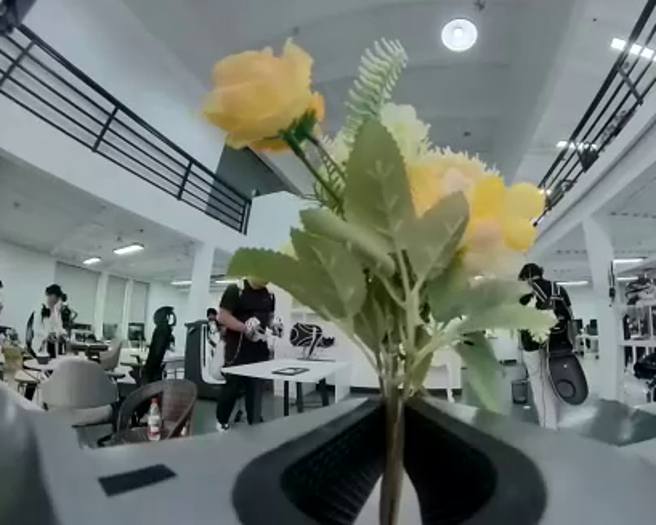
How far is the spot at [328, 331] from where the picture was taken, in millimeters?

Estimated at 3600 millimeters.

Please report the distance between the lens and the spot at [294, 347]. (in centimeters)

Estimated at 345.6 centimeters.

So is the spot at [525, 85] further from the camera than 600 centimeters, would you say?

no

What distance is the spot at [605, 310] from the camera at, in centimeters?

About 153.7 centimeters.

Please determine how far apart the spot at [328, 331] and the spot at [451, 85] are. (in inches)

Roughly 212.2 inches.

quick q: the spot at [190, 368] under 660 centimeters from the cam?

yes

